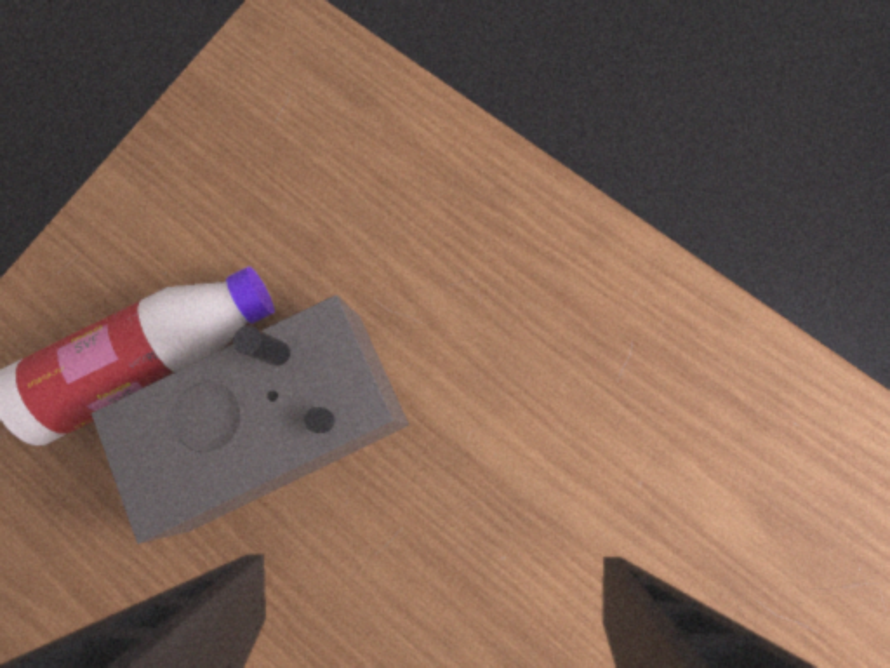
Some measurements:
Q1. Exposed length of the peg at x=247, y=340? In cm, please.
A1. 4

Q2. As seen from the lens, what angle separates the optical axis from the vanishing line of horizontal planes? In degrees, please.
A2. 79

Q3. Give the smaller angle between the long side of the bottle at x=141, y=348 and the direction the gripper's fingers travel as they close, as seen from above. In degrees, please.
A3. 26

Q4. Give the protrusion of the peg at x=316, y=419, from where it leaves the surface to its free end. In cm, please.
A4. 1

